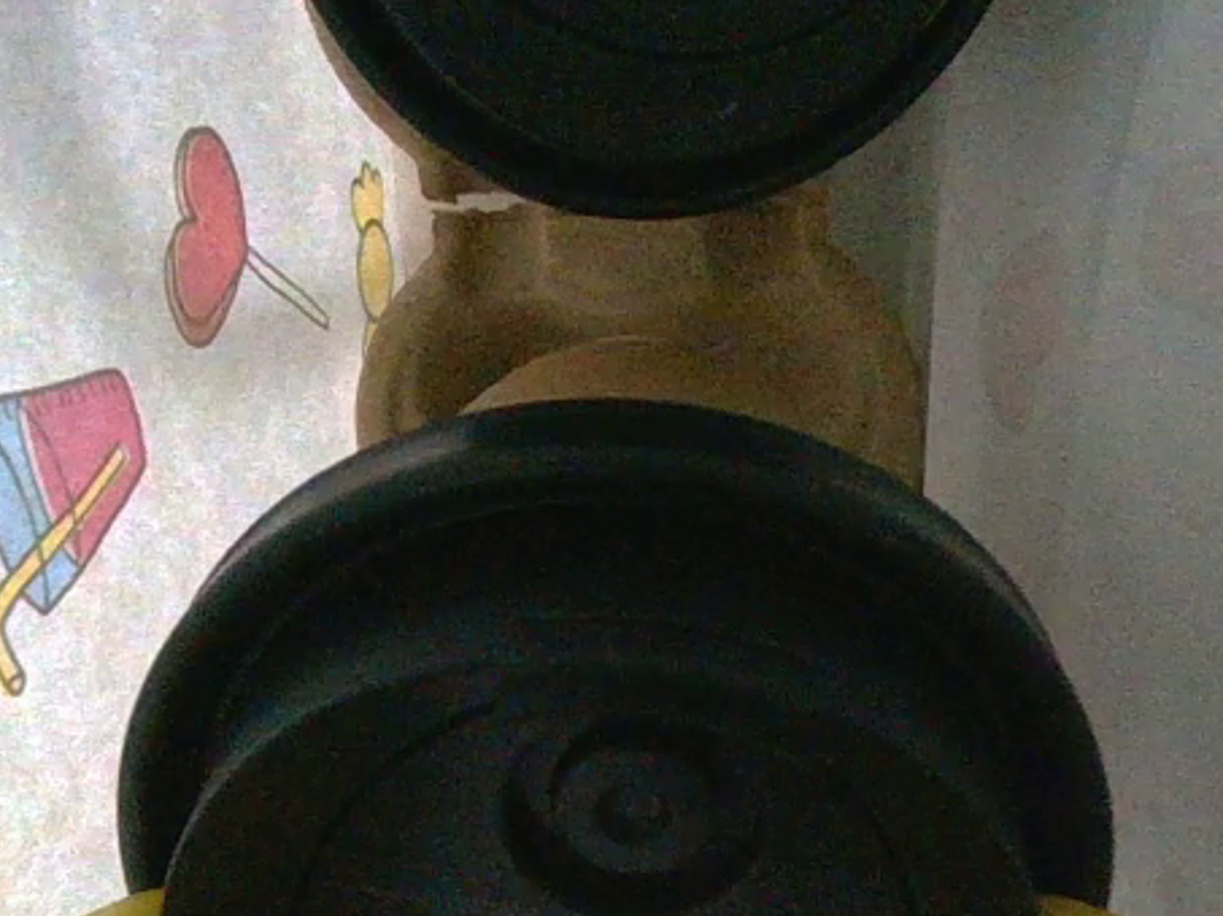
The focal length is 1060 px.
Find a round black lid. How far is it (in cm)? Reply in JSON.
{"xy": [608, 779], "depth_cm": 7.3}
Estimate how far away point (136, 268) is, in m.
0.131
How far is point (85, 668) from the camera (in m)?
0.119
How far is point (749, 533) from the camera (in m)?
0.079
